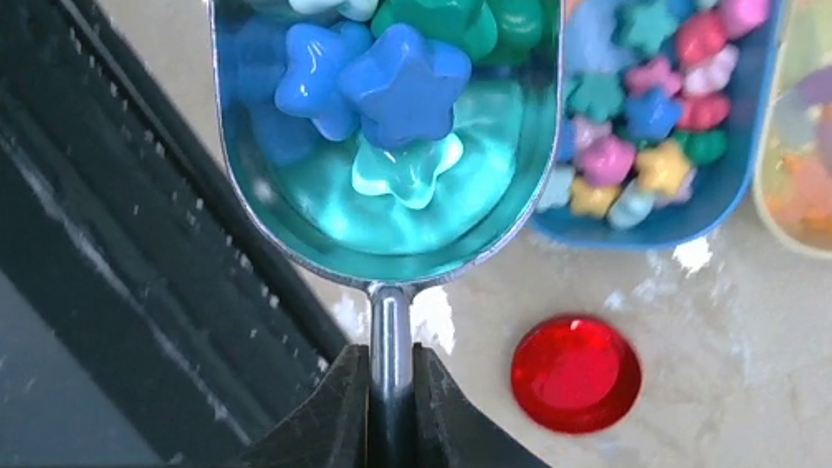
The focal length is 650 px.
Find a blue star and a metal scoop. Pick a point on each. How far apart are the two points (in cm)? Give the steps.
Blue star: at (406, 85), depth: about 10.8 cm
Metal scoop: at (372, 245), depth: about 11.6 cm
Gap across the image: about 2.7 cm
Depth gap = 11.6 - 10.8 = 0.8 cm
Total distance = sqrt(gap across the image^2 + depth gap^2) = sqrt(2.7^2 + 0.8^2) = 2.8 cm
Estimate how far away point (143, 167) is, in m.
0.315
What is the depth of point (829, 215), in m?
0.288
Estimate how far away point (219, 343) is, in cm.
33.8
